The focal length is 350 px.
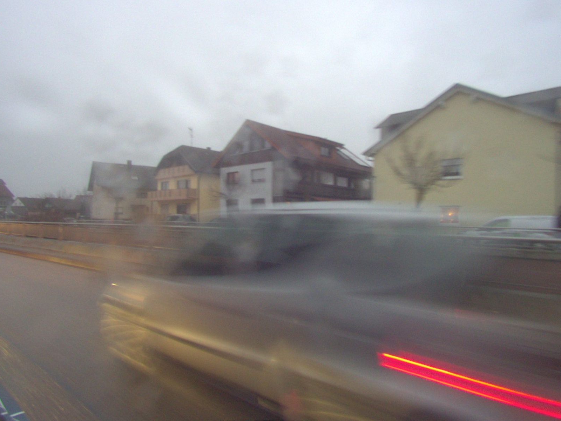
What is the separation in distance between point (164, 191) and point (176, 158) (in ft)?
20.1

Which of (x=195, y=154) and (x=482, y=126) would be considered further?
(x=195, y=154)

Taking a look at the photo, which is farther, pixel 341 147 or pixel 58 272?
pixel 341 147

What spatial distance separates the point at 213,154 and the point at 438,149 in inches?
1194

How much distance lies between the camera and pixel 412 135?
23.4 m

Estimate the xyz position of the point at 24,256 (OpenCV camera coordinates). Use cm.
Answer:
(-956, 166, 1269)

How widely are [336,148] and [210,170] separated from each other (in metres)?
15.1

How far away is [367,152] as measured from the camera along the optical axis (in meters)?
24.9

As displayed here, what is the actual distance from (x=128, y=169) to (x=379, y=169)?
5390cm

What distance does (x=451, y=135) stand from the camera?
21939 millimetres

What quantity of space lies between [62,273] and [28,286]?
2.08 metres

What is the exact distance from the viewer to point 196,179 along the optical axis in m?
39.1

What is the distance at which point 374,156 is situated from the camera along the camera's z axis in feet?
81.2

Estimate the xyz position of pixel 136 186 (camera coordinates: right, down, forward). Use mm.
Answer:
(-26097, -4232, 62148)

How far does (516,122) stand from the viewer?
782 inches

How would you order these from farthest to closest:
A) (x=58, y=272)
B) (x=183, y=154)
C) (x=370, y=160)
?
(x=183, y=154) > (x=370, y=160) > (x=58, y=272)

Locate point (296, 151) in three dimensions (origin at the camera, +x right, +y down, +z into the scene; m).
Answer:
(1.48, -5.42, 32.98)

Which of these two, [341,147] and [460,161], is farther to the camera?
[341,147]

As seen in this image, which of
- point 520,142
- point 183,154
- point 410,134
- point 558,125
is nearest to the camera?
point 558,125

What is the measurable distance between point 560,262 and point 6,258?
54.9 ft

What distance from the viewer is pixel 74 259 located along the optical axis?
447 inches

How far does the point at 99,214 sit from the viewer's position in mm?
61235

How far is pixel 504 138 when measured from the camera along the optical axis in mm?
20160
